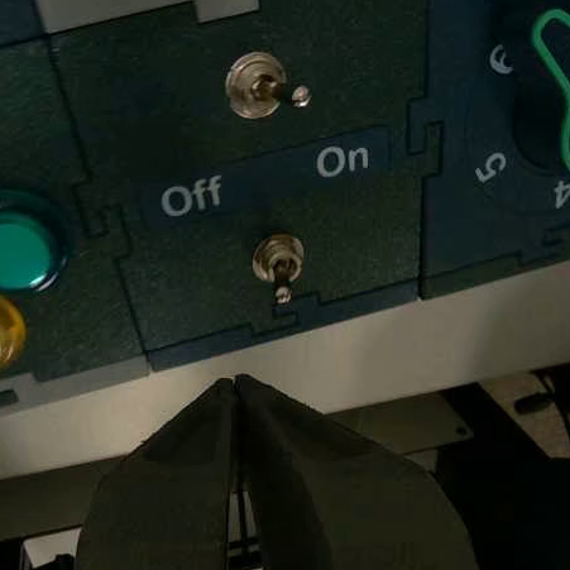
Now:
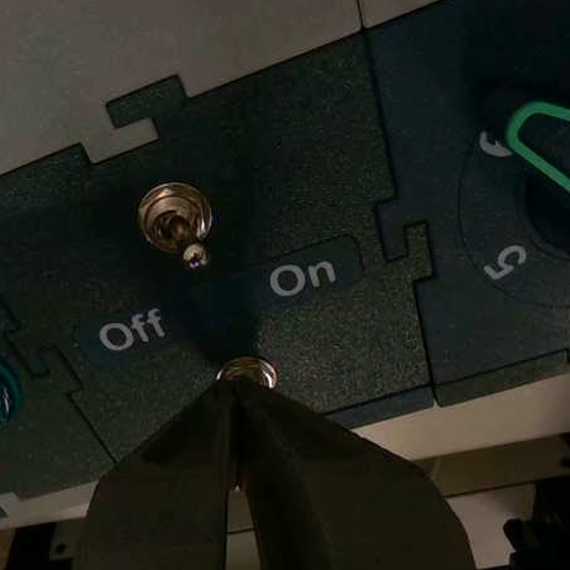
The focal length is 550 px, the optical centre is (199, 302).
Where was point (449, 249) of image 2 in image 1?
[454, 149]
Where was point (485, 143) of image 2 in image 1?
[494, 60]
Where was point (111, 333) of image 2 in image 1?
[173, 196]
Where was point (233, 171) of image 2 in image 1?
[310, 50]
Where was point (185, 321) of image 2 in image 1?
[239, 192]
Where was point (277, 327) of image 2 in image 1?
[312, 209]
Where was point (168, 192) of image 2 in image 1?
[260, 58]
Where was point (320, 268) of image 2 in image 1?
[358, 154]
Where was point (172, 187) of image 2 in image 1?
[262, 55]
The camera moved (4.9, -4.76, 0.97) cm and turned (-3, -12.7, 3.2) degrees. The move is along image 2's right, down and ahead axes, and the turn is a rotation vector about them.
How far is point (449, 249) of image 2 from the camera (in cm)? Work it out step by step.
In image 1: (454, 149)
Lens distortion: small
Without the rotation = (454, 149) rotated by (3, 12.7, -3.2) degrees = (617, 73)
Disparity in y = 73 - 249 = -176 px
Pixels from centre = 73 - 302 = -229 px
Depth = (focal length * move down - pixels from centre * move ahead) / disparity = (550 * (-4.76) - (-229) * 0.97) / (-176) = (-2618 - (-222.13)) / (-176) = -2395.87 / (-176) = 13.6 cm
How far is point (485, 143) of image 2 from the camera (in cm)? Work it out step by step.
In image 1: (494, 60)
Lens distortion: small
Without the rotation = (494, 60) rotated by (3, 12.7, -3.2) degrees = (669, -43)
Disparity in y = -43 - 143 = -186 px
Pixels from centre = -43 - 302 = -345 px
Depth = (focal length * move down - pixels from centre * move ahead) / disparity = (550 * (-4.76) - (-345) * 0.97) / (-186) = (-2618 - (-334.65)) / (-186) = -2283.35 / (-186) = 12.3 cm
